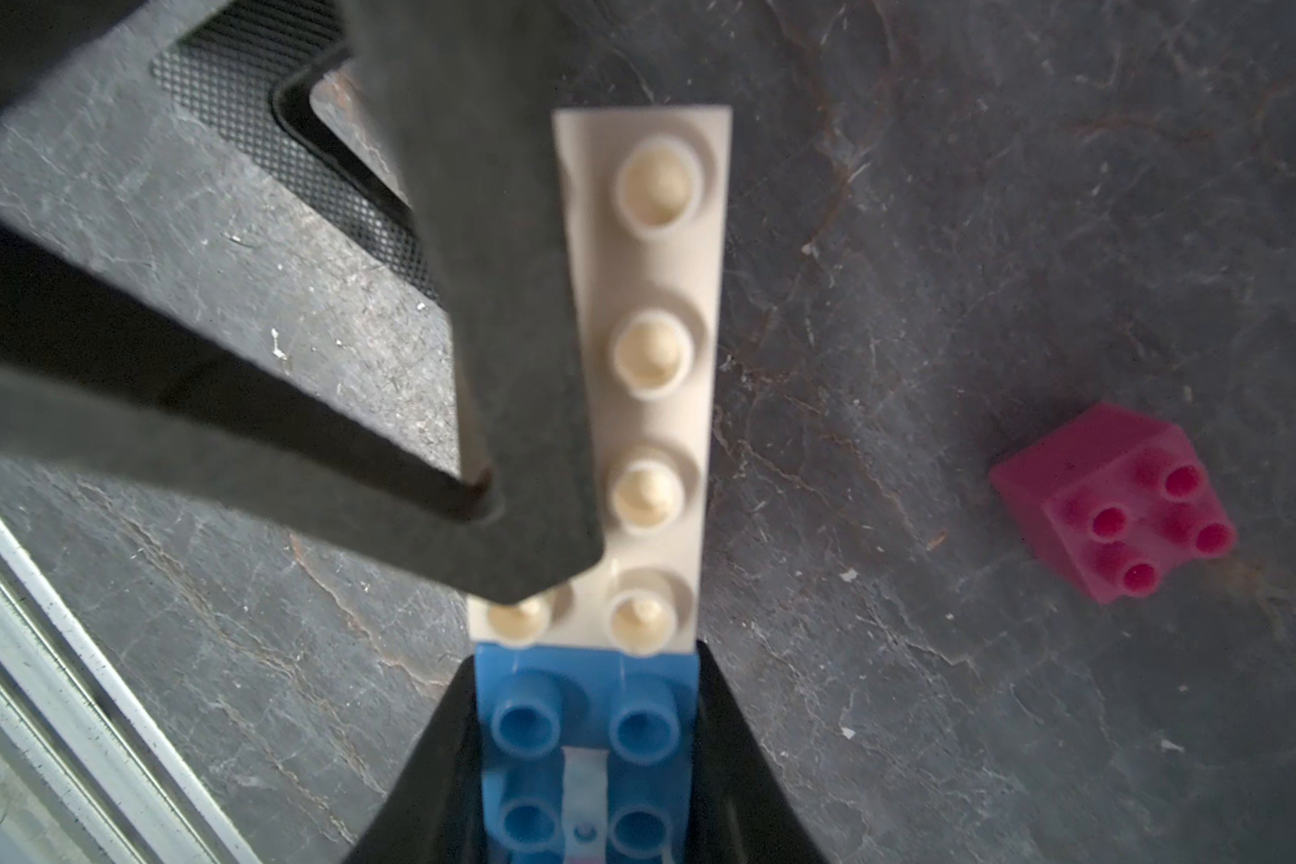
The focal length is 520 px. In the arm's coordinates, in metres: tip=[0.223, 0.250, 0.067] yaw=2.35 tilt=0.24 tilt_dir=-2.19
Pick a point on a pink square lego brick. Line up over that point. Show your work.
Pink square lego brick: pixel (1114, 504)
Going straight down, the gripper lands at: (575, 696)
Error right in the image ≈ 0.121 m
Error up in the image ≈ 0.023 m
Image right, in the arm's axes = (cos(yaw), sin(yaw)) = (cos(2.35), sin(2.35)) = (-0.703, 0.711)
Image up, in the arm's axes = (-sin(yaw), cos(yaw)) = (-0.711, -0.703)
Move = error right × image right + error up × image up = 0.121 × (-0.703, 0.711) + 0.023 × (-0.711, -0.703) = (-0.101, 0.070) m
New position = tip + move = (0.223, 0.250) + (-0.101, 0.070) = (0.122, 0.320) m
Distance to move = √((-0.101)² + 0.070²) = 0.123 m
Lined up before moving (within 0.02 m)? 0.123 ≥ 0.02, so no
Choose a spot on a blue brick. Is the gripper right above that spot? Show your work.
Blue brick: pixel (556, 696)
Going straight down, the gripper lands at: (575, 696)
Error right in the image ≈ -0.002 m
Error up in the image ≈ 0.012 m
Image right, in the arm's axes = (cos(yaw), sin(yaw)) = (cos(2.35), sin(2.35)) = (-0.703, 0.711)
Image up, in the arm's axes = (-sin(yaw), cos(yaw)) = (-0.711, -0.703)
Move = error right × image right + error up × image up = -0.002 × (-0.703, 0.711) + 0.012 × (-0.711, -0.703) = (-0.007, -0.010) m
New position = tip + move = (0.223, 0.250) + (-0.007, -0.010) = (0.216, 0.240) m
Distance to move = √((-0.007)² + (-0.010)²) = 0.012 m
Lined up (within 0.02 m)? 0.012 < 0.02, so yes
